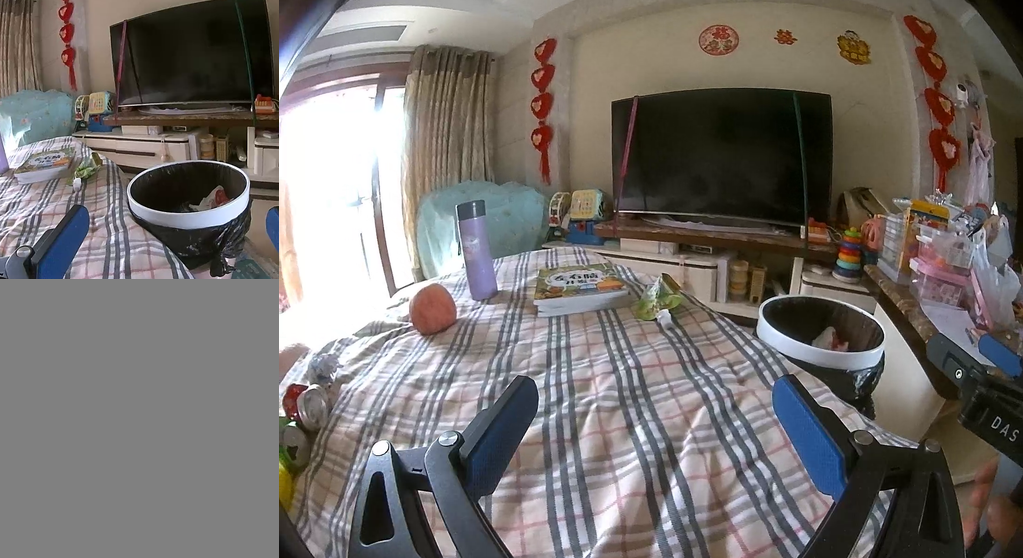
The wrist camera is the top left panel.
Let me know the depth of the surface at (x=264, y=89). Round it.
It's roughly 109 centimeters from the lens.

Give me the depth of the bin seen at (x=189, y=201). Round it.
Somewhere near 42 centimeters.

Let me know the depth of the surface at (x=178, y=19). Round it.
It's about 126 centimeters away.

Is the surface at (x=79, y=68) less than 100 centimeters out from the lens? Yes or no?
No.

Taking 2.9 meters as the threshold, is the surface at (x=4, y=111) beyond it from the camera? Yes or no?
No.

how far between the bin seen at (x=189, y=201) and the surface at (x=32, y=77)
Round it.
282 centimeters

